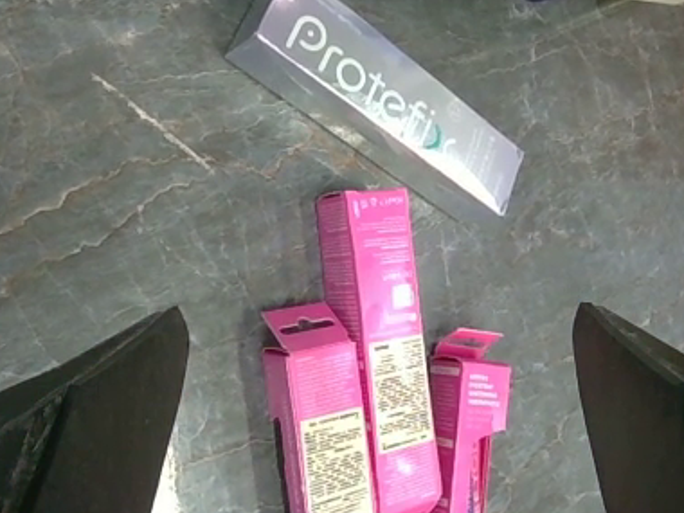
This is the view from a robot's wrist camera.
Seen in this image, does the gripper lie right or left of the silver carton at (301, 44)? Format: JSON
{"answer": "right"}
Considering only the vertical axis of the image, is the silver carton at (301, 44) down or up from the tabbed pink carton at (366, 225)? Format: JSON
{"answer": "up"}
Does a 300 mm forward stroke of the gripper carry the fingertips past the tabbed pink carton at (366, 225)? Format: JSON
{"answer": true}
